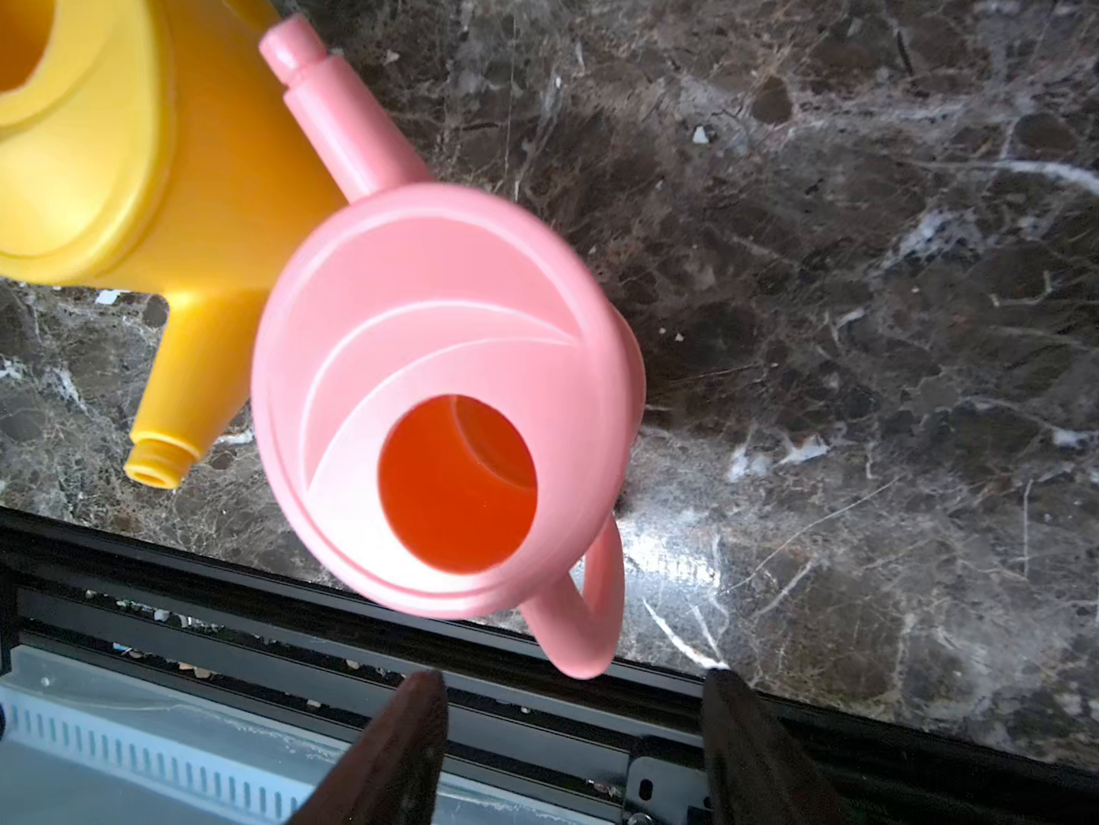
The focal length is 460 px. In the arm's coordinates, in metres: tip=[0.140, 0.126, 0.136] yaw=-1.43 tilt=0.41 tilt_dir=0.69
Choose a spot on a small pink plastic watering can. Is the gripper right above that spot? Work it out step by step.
Small pink plastic watering can: at (447, 359)
Spot straight below the gripper: (630, 504)
Error right in the picture ~ -0.029 m
Error up in the picture ~ 0.063 m
Picture right, in the arm's axes = (cos(yaw), sin(yaw)) = (cos(-1.43), sin(-1.43)) = (0.140, -0.990)
Picture up, in the arm's axes = (-sin(yaw), cos(yaw)) = (0.990, 0.140)
Move = error right * picture right + error up * picture up = -0.029 * (0.140, -0.990) + 0.063 * (0.990, 0.140) = (0.058, 0.038) m
Target = tip + move = (0.140, 0.126) + (0.058, 0.038) = (0.198, 0.164) m
Distance to move = sqrt(0.058**2 + 0.038**2) = 0.069 m
Lined up (within 0.02 m)? 0.069 >= 0.02, so no
